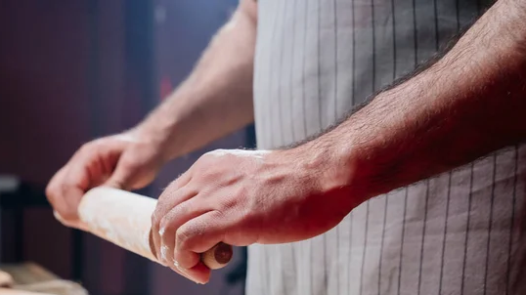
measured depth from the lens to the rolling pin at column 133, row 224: 96.7 centimeters.
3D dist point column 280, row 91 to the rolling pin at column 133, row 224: 23.8 centimeters.
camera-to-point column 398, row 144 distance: 75.7 centimeters.
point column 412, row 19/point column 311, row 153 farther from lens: Point column 412, row 19.
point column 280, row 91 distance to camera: 107.2 centimeters.
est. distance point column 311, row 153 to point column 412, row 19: 25.0 centimeters.
